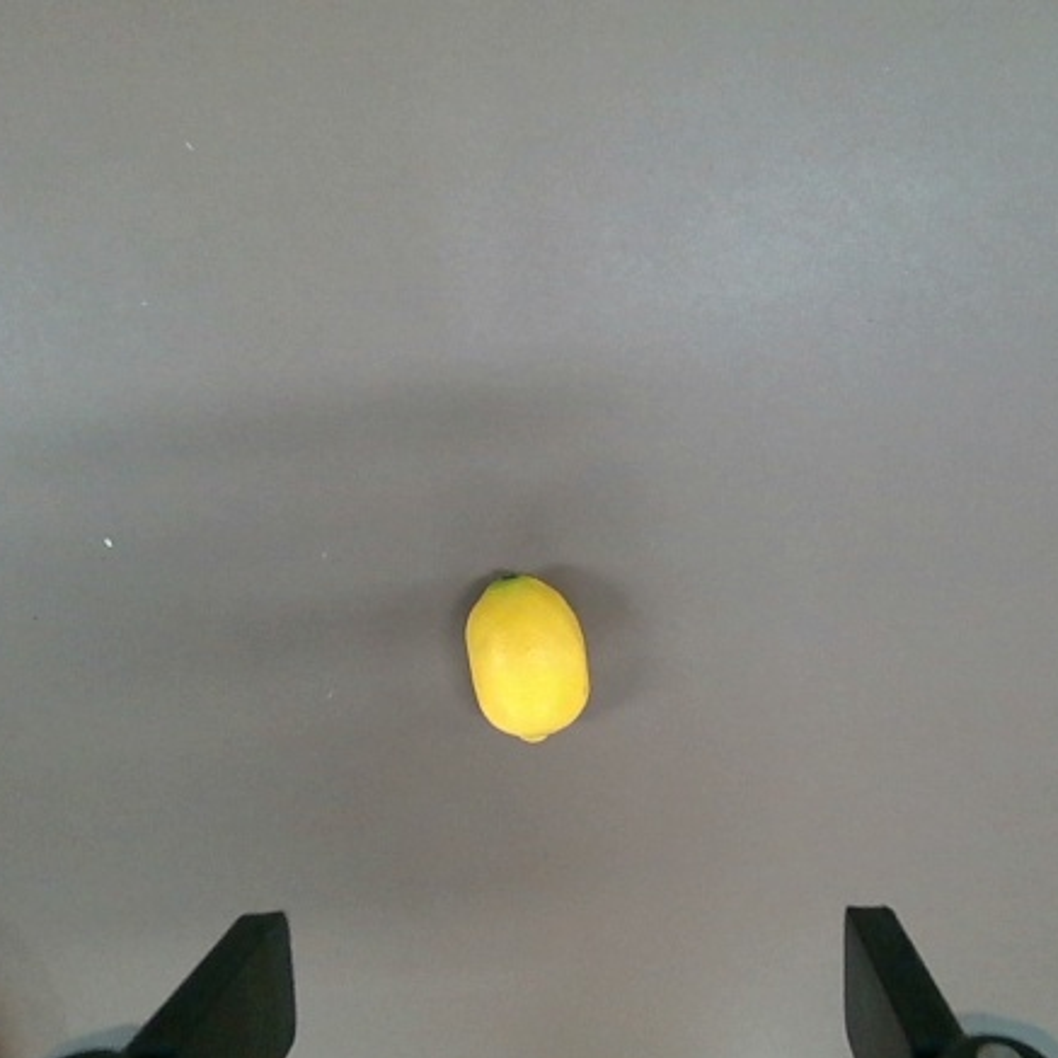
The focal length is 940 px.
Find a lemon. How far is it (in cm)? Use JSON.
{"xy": [524, 640], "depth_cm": 47.5}
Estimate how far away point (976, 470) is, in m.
0.506
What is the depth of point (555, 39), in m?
0.447
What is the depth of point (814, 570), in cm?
52.2
